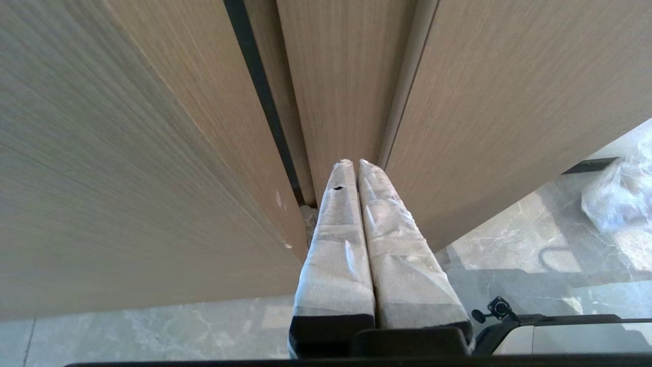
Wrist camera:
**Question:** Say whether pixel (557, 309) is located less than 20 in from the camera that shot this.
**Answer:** Nope

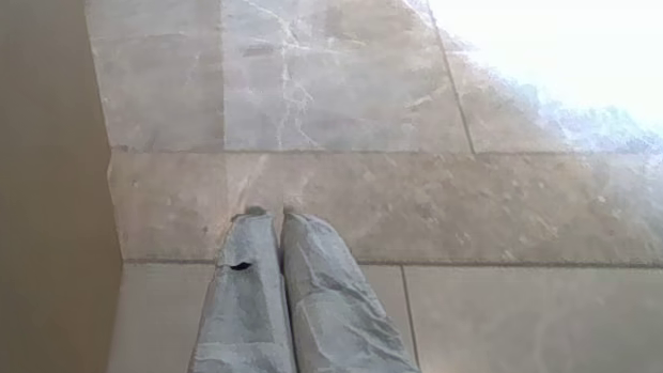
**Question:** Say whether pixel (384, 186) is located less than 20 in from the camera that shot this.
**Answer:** Nope

